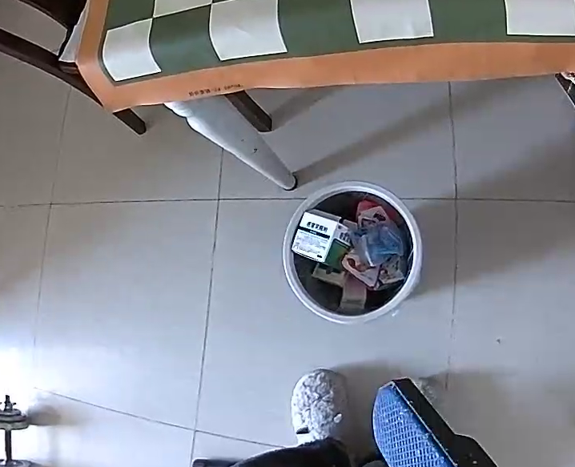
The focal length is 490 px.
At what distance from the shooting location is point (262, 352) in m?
1.162

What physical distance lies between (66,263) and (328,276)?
856mm

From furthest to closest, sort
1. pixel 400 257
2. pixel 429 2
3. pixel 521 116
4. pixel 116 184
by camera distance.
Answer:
pixel 116 184
pixel 521 116
pixel 400 257
pixel 429 2

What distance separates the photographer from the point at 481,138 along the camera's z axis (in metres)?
1.103

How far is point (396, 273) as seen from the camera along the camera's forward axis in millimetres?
910

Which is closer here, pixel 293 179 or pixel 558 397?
pixel 558 397

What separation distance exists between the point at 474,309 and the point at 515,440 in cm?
31.5

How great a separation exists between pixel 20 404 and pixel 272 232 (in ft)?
3.206

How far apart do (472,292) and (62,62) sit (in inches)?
41.38

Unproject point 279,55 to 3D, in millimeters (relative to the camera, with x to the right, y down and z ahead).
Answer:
(-2, -183, 491)

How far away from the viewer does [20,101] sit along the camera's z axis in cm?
159.0

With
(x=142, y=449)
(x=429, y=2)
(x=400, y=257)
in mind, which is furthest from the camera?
(x=142, y=449)

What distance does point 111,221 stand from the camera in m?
1.358

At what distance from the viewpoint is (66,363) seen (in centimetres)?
131.7

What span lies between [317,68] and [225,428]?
0.939 m

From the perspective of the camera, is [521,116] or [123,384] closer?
[521,116]

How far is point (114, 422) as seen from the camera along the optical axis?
48.68 inches

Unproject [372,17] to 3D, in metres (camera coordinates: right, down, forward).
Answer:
(0.091, -0.204, 0.441)

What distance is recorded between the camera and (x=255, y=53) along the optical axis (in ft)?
1.624

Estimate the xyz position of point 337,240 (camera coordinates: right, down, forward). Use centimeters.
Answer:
(8.9, 1.2, 87.4)

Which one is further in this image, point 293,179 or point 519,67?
point 293,179

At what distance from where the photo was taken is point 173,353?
1229 mm

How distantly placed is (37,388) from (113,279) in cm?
44.7
